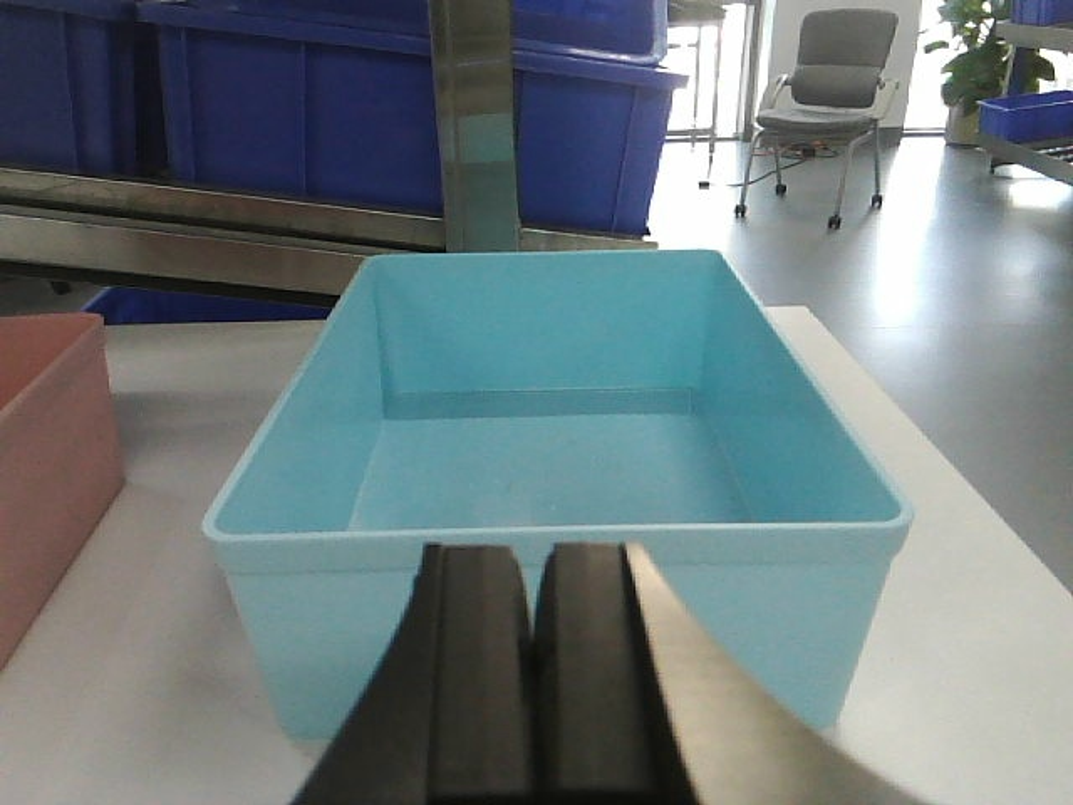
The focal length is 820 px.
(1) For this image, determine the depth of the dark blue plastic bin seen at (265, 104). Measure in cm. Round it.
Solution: ~75 centimetres
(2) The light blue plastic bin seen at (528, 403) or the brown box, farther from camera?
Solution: The light blue plastic bin
